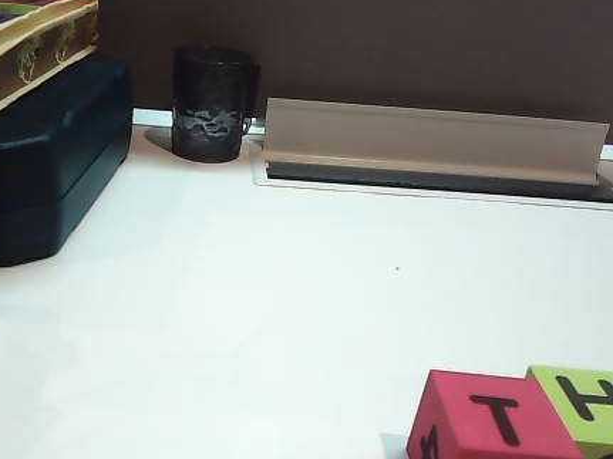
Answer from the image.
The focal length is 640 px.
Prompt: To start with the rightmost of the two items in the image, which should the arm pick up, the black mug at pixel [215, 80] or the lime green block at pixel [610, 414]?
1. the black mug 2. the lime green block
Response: 2

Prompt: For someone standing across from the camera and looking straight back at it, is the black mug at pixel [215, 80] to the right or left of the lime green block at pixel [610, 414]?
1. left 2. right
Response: 2

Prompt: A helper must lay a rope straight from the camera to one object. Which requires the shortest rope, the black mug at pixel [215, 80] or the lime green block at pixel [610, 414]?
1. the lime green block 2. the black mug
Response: 1

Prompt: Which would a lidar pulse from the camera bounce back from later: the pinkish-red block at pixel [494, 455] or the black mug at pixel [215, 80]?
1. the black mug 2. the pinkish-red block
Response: 1

